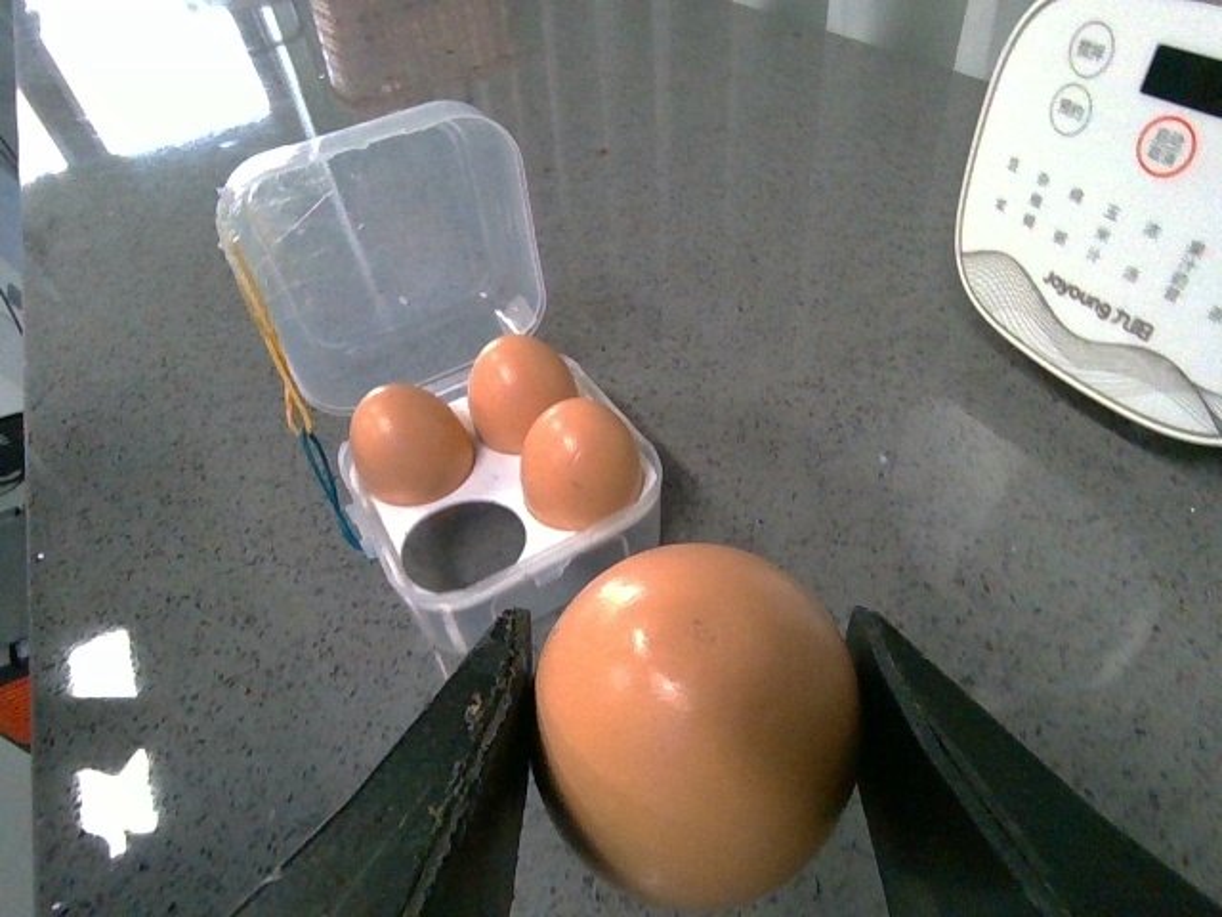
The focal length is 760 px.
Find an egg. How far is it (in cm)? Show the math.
Position in the image: (692, 719)
Edge pixels: (539, 725), (858, 725)
Span in pixels = 858 − 539 = 319 px
True span ≈ 3.6 cm
Distance = focal length × true span ÷ span in pixels = 760 × 3.6 ÷ 319 = 8.6 cm
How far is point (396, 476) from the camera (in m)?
0.268
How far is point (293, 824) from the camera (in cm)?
22.8
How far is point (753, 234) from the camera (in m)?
0.448
